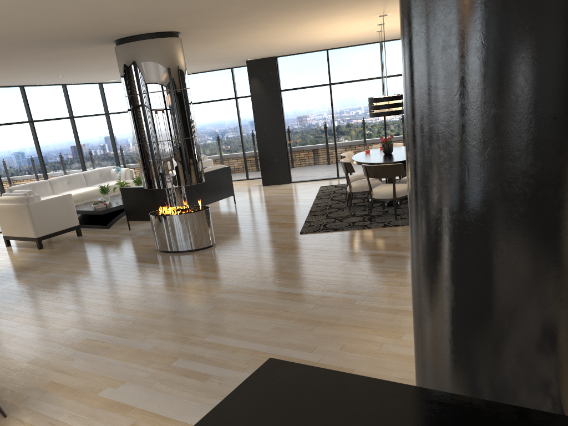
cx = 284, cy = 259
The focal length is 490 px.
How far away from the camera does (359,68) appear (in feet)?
33.9

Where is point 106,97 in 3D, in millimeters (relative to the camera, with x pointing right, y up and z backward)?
(-4233, 3883, -11696)

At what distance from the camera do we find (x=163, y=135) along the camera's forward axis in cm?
616

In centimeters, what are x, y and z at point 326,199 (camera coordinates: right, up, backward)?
(78, 110, -889)

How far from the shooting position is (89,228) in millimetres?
9035

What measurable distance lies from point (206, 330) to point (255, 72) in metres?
7.94

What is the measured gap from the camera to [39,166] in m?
10.4

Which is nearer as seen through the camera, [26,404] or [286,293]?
[26,404]

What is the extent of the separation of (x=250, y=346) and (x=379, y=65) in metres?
8.34

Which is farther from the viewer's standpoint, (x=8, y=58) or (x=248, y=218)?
(x=248, y=218)

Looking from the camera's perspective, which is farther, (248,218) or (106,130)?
(106,130)

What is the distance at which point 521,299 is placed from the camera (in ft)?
6.52

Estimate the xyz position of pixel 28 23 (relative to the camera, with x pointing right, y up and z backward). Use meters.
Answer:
(-2.37, 2.19, -4.53)

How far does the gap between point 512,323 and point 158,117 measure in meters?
5.20

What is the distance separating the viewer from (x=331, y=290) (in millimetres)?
4706

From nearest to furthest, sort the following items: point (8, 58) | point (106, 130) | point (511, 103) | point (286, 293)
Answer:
point (511, 103), point (286, 293), point (8, 58), point (106, 130)

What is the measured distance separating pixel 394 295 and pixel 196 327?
1.79 meters

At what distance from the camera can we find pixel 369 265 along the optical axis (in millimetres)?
5261

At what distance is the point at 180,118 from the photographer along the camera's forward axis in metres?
6.14

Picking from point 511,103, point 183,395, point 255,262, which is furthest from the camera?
point 255,262

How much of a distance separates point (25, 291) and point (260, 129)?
21.7 ft

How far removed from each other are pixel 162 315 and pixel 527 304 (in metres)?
3.40

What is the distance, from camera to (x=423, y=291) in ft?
7.01
